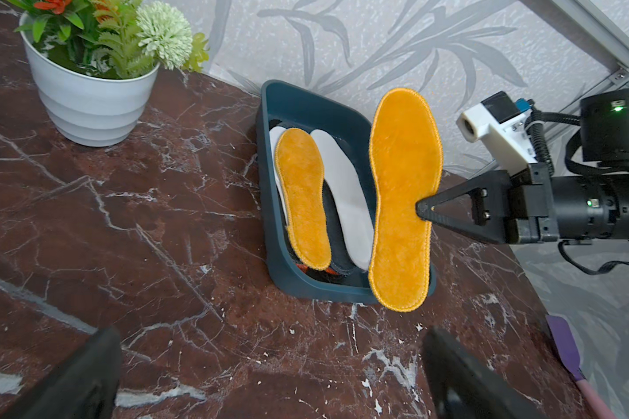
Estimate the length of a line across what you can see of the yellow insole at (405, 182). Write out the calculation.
Real size ~ 23.1 cm
Edges: (405, 311), (406, 89)
Size in the image = sqrt((406 - 405)**2 + (311 - 89)**2) = 222 px
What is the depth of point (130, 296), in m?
0.294
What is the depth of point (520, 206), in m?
0.271
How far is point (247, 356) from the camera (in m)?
0.311
